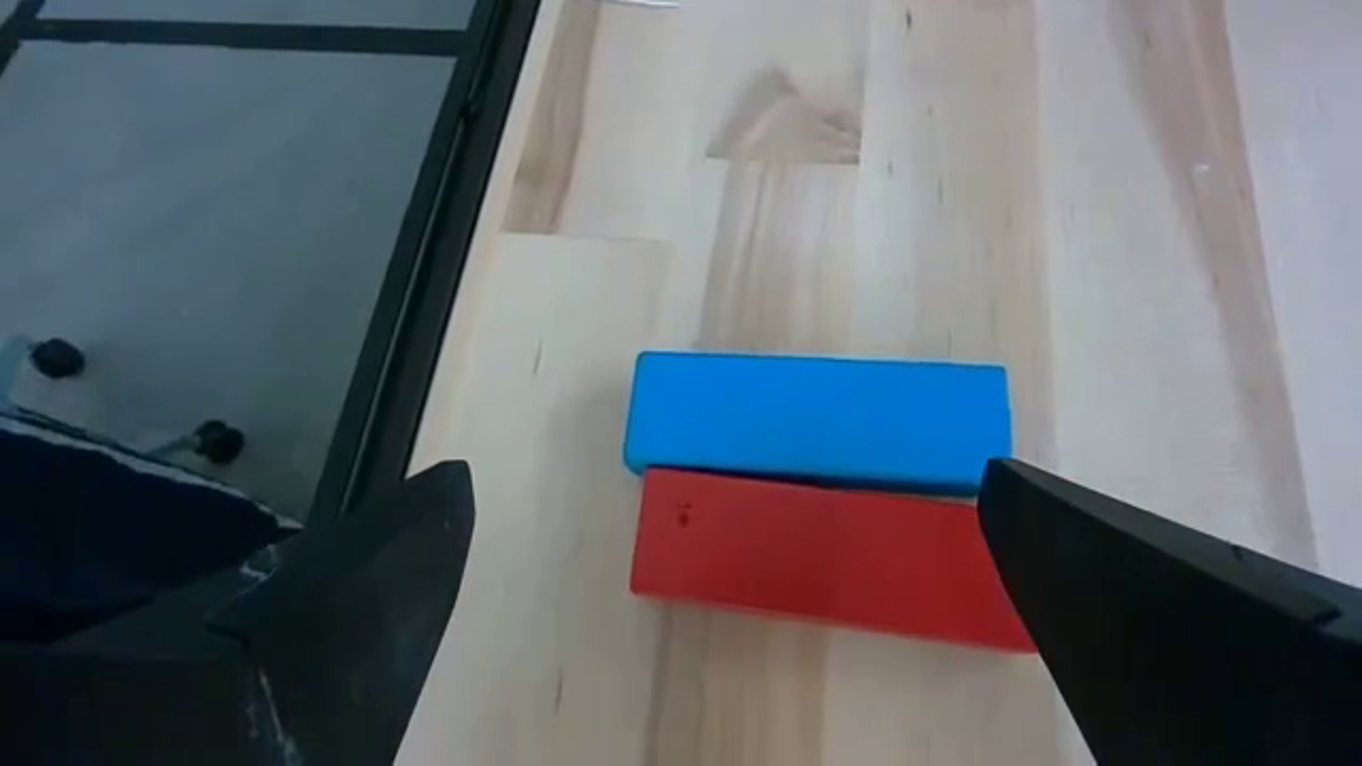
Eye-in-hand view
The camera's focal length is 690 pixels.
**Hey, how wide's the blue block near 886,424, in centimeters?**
2.5 cm

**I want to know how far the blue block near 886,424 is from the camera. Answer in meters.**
0.135 m

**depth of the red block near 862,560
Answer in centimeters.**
12.8 cm

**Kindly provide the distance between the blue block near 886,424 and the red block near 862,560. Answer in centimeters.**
2.6 cm

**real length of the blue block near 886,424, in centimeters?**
7.4 cm

